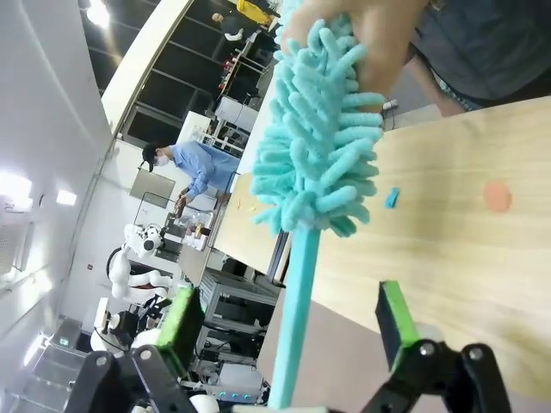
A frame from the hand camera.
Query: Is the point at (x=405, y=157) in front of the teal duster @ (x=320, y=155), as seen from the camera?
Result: no
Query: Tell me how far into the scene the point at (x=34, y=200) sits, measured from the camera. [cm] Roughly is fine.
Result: 285 centimeters
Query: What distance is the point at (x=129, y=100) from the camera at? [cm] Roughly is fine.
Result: 480 centimeters
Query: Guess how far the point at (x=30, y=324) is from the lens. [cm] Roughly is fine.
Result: 337 centimeters
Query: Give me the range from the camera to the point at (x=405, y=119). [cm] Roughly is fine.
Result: 191 centimeters
